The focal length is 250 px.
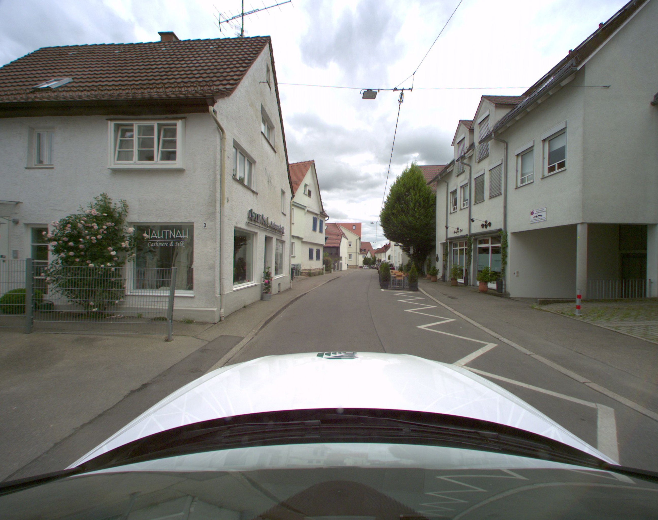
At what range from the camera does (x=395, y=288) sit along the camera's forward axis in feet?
45.7

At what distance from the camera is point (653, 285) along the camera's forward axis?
826cm

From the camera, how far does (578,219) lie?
828 cm

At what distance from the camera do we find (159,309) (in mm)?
5705

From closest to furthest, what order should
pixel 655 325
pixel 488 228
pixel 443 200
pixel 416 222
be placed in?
pixel 655 325 → pixel 488 228 → pixel 443 200 → pixel 416 222

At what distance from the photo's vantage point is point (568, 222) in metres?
8.61

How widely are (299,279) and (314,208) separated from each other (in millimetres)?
7958

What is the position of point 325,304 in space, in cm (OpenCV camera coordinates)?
(-27, 158, 866)

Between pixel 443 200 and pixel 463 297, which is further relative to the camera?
pixel 443 200

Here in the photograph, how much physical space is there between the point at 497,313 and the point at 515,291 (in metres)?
5.76

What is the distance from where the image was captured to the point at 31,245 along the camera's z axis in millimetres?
6095

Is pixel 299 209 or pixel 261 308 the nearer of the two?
pixel 261 308

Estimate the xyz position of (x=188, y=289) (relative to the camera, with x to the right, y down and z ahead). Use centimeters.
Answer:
(-354, 75, 602)

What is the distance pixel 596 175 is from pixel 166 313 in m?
13.4

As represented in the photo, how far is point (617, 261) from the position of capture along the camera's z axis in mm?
11399

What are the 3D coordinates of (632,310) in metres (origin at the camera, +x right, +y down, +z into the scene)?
(8.17, 1.40, 6.72)

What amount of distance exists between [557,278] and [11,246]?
19.1 meters

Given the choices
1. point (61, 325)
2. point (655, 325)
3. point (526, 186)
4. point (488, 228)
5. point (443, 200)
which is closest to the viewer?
point (61, 325)

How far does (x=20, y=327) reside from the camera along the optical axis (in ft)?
15.4

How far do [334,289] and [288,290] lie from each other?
262cm

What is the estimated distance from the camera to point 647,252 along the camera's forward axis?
27.5 ft

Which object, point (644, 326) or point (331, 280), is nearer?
point (644, 326)

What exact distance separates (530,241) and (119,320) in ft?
50.2
